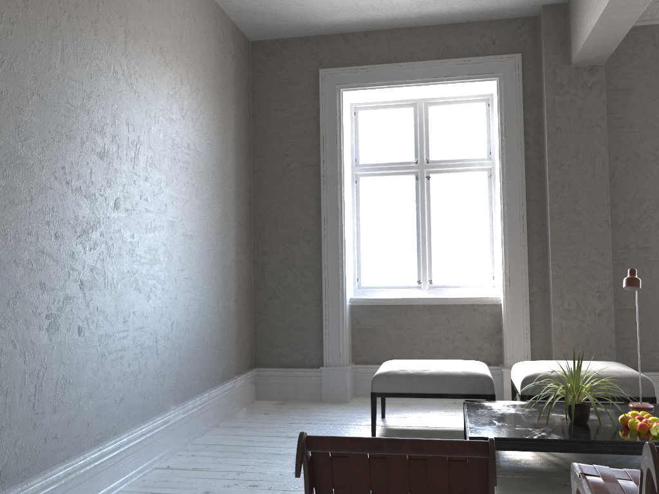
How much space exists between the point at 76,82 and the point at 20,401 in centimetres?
151

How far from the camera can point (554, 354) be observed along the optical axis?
4.55 metres

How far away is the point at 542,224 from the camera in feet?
15.7

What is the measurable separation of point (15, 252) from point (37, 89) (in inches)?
28.9

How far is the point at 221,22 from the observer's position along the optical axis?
4628 mm

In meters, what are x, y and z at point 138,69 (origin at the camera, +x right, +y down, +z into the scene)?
(-1.27, -1.04, 3.36)

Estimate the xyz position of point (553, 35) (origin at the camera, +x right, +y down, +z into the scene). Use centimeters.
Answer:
(163, -173, 465)

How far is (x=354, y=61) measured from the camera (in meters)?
5.13

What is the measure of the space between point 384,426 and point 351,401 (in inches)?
33.2

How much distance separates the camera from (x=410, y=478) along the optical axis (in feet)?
5.01

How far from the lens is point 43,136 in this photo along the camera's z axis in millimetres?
2549

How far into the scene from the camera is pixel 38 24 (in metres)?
2.53

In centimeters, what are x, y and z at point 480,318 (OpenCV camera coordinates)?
(112, 63, 506)

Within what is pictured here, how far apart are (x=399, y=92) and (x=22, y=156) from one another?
3.46 meters

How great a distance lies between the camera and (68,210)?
2706 millimetres

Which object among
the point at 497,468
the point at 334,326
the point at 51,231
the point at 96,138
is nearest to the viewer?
the point at 51,231

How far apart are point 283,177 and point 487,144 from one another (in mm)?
1910

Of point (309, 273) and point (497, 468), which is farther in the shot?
point (309, 273)

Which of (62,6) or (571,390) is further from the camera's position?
(571,390)

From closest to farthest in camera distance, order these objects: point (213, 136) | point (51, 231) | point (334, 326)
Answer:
point (51, 231) → point (213, 136) → point (334, 326)

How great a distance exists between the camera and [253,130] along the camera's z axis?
526 centimetres

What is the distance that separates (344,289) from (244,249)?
0.95 metres

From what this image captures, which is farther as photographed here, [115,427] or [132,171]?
[132,171]
